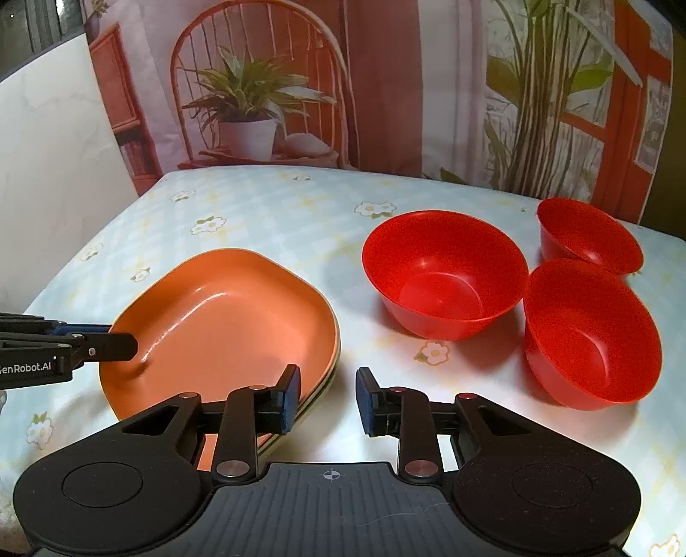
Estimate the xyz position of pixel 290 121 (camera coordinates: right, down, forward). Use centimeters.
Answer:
(-6.6, -31.6, 50.8)

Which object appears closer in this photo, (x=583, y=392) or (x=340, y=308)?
(x=583, y=392)

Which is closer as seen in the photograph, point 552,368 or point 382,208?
point 552,368

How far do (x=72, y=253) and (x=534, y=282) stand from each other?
125.1 cm

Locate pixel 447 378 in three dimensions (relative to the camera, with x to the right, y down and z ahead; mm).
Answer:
(80, 53, 199)

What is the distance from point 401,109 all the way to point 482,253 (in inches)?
12.49

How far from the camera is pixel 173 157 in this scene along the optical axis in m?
0.688

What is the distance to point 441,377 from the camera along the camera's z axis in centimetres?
20.1

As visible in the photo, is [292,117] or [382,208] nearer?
[382,208]

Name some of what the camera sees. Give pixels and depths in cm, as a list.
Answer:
- orange plate (223, 325): 19.1 cm

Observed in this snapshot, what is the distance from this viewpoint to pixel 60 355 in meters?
0.132

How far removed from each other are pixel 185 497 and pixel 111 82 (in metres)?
0.961

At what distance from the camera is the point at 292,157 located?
56.1 centimetres

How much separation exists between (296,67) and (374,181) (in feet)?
0.826

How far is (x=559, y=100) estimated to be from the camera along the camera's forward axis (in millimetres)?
289

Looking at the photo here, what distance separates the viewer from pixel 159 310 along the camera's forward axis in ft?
0.624

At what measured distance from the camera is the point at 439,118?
0.407 meters

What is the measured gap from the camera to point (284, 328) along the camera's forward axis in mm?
186
